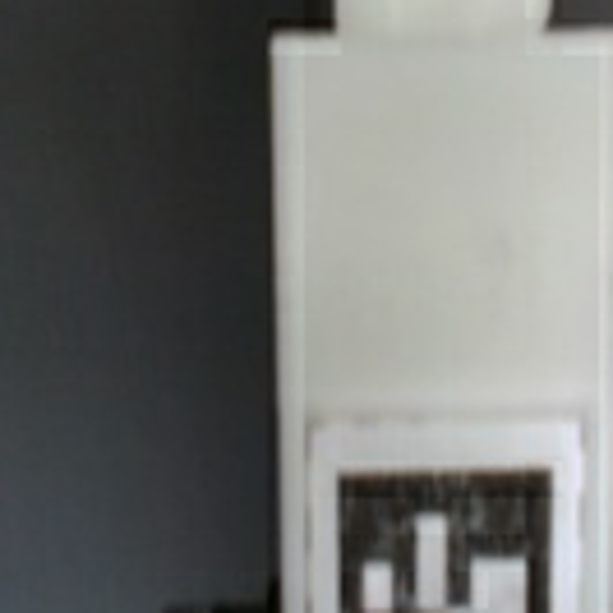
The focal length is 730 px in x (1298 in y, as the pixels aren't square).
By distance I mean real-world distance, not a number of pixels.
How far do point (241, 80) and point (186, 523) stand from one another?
36 millimetres

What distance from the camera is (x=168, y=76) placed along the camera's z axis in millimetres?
98

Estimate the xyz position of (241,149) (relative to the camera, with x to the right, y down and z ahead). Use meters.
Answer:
(-0.009, -0.012, 0.099)

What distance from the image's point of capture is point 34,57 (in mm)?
98

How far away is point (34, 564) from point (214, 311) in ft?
0.106

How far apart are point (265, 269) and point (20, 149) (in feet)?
0.107

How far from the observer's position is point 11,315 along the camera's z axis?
0.103m

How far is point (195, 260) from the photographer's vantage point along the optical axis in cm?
10.1

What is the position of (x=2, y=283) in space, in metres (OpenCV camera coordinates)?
(-0.040, -0.002, 0.102)

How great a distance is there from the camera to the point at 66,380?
104 millimetres

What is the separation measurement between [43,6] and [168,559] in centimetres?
4.5

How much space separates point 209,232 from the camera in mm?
101

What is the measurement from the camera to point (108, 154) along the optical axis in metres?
0.100

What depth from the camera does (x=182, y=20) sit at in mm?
97

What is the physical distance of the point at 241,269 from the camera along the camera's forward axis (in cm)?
10.1

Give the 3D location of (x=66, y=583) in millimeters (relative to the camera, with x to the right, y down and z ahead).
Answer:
(-33, 22, 107)
